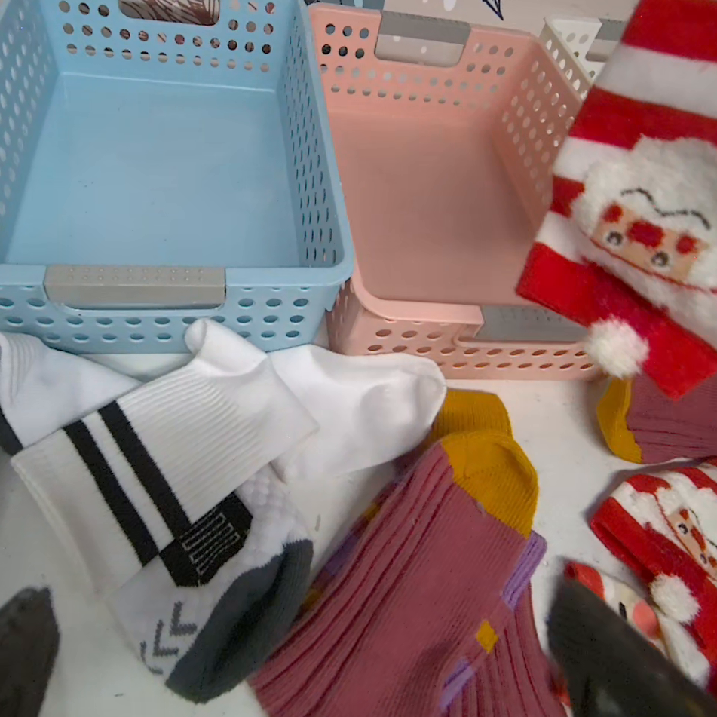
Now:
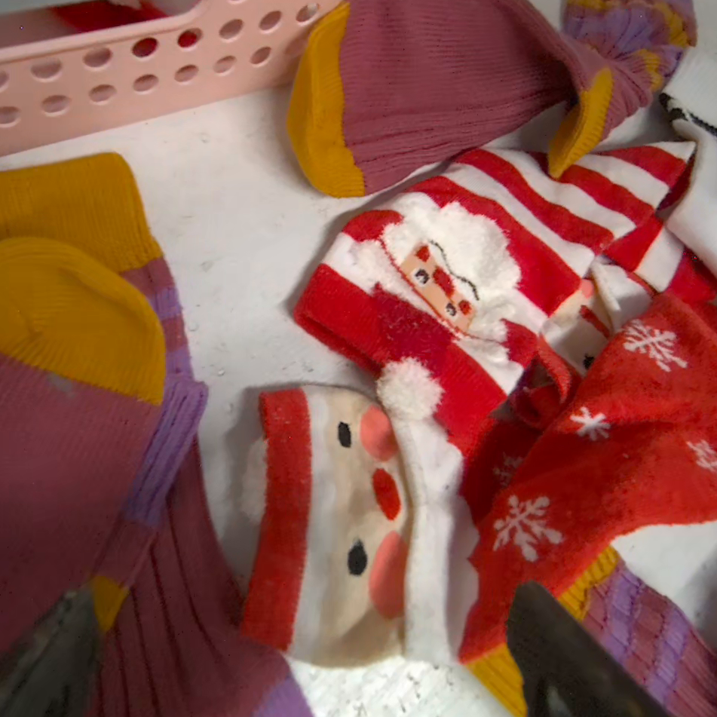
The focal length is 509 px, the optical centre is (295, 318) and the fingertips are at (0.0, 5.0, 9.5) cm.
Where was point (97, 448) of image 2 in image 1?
[493, 549]
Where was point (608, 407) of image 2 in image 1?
out of view
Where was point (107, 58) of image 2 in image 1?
[519, 353]
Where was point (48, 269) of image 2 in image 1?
[497, 448]
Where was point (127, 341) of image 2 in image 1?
[517, 499]
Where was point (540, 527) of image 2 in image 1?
out of view
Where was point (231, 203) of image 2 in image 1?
[552, 440]
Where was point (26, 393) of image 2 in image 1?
[464, 505]
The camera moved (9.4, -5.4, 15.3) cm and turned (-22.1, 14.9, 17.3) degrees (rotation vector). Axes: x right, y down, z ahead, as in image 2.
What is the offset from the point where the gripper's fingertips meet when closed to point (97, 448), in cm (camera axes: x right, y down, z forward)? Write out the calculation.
Match in image 1: (493, 549)
Lens distortion: small
Without the rotation = (493, 549) rotated by (22.1, -14.9, -17.3) degrees = (367, 292)
Parallax in x = 367 - 97 = 270 px
Pixels from centre = 367 - 295 = 72 px
Depth = (focal length * move right - pixels from centre * move ahead) / parallax = (509 * 9.4 - 72 * 15.3) / 270 = (4784.6 - 1101.6) / 270 = 3683 / 270 = 13.6 cm
Right of the camera ≈ -5.3 cm
Down from the camera ≈ 3.3 cm
Offset = (right, down, depth) - fingertips = (-5.3, 3.3, 13.6) - (0.0, 5.0, 9.5) = (-5.3, -1.7, 4.1) cm
Is that point where the fingertips would close? no
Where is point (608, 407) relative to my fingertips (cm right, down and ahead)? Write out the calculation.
Match in image 1: out of view, so can't triangulate
Depth ≈ 17.0 cm
Right of the camera ≈ 10.5 cm
Down from the camera ≈ 2.8 cm
Offset = (right, down, depth) - fingertips = (10.5, 2.8, 17.0) - (0.0, 5.0, 9.5) = (10.5, -2.2, 7.5) cm
Is that point where the fingertips would close? no
